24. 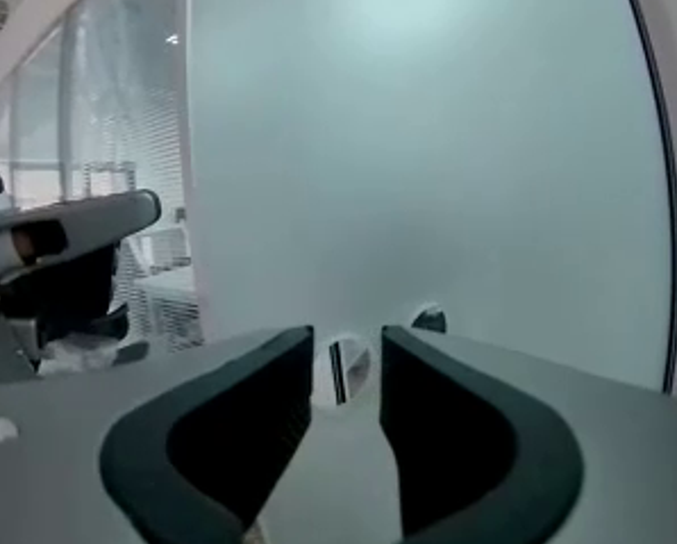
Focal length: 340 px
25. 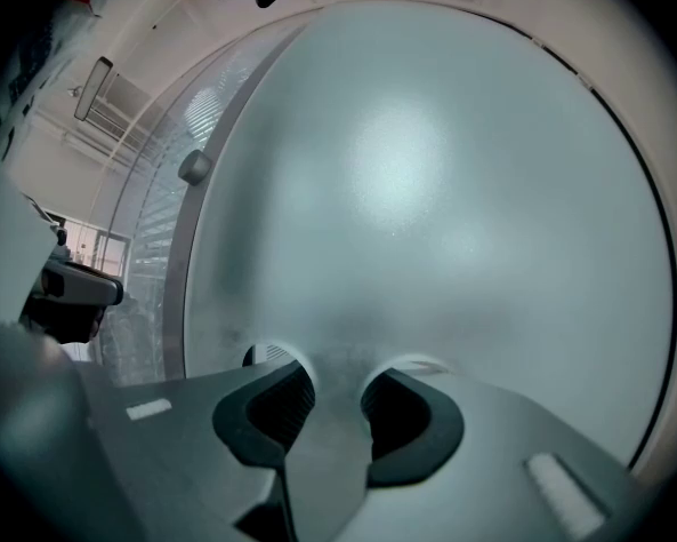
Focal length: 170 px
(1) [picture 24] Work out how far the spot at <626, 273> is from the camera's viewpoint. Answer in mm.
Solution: 602 mm.
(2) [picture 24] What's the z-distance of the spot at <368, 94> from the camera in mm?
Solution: 733 mm.
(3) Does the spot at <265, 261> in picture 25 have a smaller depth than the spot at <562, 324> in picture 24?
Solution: Yes.
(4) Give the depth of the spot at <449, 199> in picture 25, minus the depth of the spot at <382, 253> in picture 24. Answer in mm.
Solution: -729 mm.
